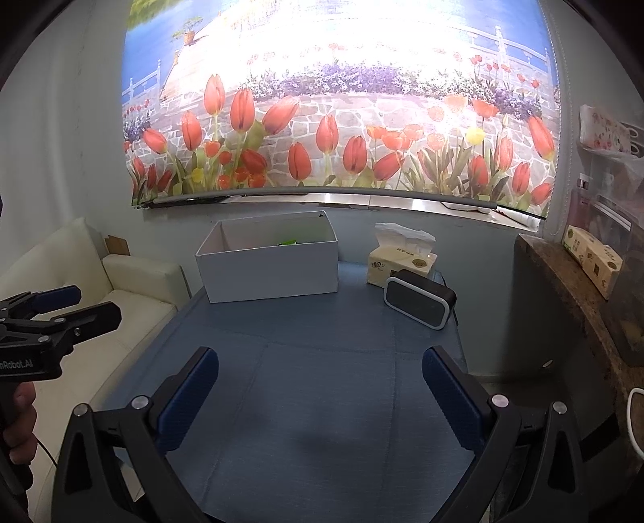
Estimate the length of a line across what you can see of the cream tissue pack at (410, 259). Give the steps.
Real span ≈ 13.5 cm
Endpoints: (371, 251), (433, 265)
Span in pixels = √((433 - 371)² + (265 - 251)²) = 64 px
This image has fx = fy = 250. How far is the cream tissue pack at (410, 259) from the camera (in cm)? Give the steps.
Distance = focal length · real span / span in pixels = 250 · 13.5 / 64 = 52.7 cm
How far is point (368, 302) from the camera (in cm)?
50.3
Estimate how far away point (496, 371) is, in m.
0.829
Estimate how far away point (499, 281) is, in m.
0.640
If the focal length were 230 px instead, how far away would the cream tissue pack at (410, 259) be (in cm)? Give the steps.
Distance = focal length · real span / span in pixels = 230 · 13.5 / 64 = 48.5 cm
